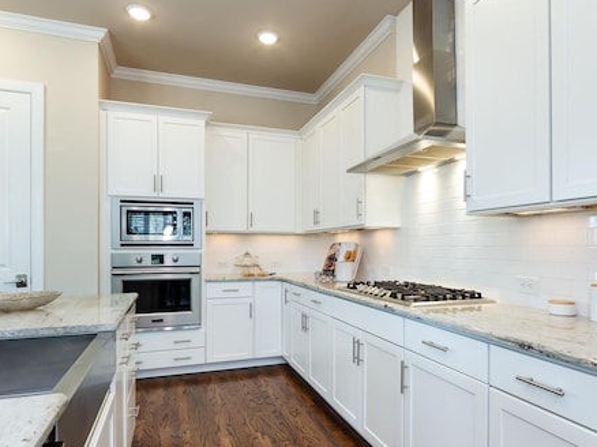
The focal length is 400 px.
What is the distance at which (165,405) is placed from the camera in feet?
9.77

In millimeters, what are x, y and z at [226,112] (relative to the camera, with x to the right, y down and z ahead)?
(-779, -1214, 4469)

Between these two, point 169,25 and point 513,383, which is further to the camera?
point 169,25

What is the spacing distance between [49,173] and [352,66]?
2.77 m

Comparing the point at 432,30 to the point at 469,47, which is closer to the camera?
the point at 469,47

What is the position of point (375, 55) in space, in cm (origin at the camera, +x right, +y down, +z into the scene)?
(66, -141, 339)

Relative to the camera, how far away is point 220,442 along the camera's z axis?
95.1 inches

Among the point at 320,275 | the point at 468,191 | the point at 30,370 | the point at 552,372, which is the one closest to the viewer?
the point at 552,372

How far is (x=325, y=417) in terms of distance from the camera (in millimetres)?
2750

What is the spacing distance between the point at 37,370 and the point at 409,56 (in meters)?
2.78

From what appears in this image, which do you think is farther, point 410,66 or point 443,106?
point 410,66

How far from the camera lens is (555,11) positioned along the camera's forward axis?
1.52 meters

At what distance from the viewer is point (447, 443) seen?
1556mm

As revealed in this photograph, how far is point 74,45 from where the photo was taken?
3386 millimetres

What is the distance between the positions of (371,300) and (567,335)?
1.03 m

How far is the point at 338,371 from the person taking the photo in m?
2.58

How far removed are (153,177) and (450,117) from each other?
8.47 ft

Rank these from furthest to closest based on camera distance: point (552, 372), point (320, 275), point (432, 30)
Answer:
1. point (320, 275)
2. point (432, 30)
3. point (552, 372)

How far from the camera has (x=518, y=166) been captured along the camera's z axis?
5.50 ft

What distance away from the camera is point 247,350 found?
12.5 ft

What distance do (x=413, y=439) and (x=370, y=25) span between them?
2943mm

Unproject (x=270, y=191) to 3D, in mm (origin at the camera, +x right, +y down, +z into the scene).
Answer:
(-287, -329, 4236)

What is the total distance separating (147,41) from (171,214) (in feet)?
4.94
